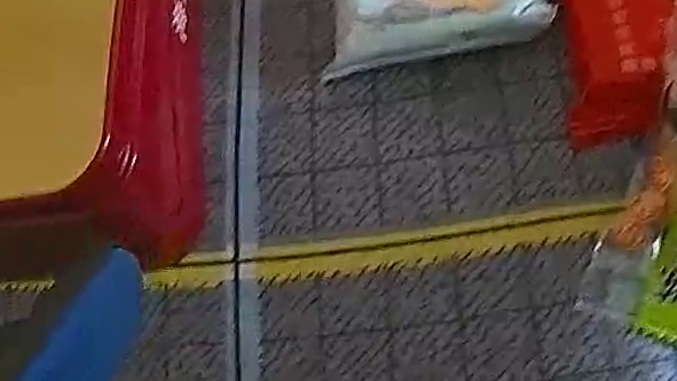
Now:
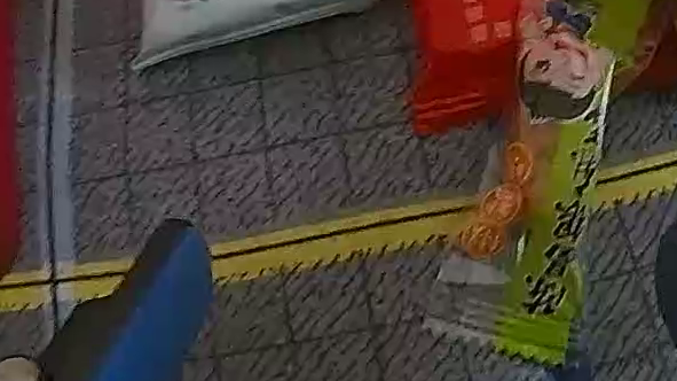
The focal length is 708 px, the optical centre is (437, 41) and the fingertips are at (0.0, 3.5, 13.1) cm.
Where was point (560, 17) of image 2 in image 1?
out of view
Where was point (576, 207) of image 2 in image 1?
out of view
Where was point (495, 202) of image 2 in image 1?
[641, 204]
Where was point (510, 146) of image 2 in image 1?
[654, 159]
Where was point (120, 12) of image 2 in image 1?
[305, 30]
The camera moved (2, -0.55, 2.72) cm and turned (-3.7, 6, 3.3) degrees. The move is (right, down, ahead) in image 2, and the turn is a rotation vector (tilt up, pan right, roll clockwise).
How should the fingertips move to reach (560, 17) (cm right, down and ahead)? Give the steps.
Match in image 1: out of view, so can't triangulate
Depth ≈ 13.5 cm
Right of the camera = (x - centre x) · depth / focal length = (560 - 437) · 13.5 / 708 = 2.3 cm
Down from the camera = (y - centre y) · depth / focal length = (17 - 41) · 13.5 / 708 = -0.5 cm
Offset = (right, down, depth) - fingertips = (2.3, -0.5, 13.5) - (0.0, 3.5, 13.1) = (2.3, -4.0, 0.4) cm
Is that point where the fingertips would close? no
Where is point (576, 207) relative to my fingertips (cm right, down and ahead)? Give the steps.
Match in image 1: out of view, so can't triangulate
Depth ≈ 12.5 cm
Right of the camera ≈ 2.6 cm
Down from the camera ≈ 3.0 cm
Offset = (right, down, depth) - fingertips = (2.6, 3.0, 12.5) - (0.0, 3.5, 13.1) = (2.6, -0.5, -0.6) cm
Is that point where the fingertips would close? maybe
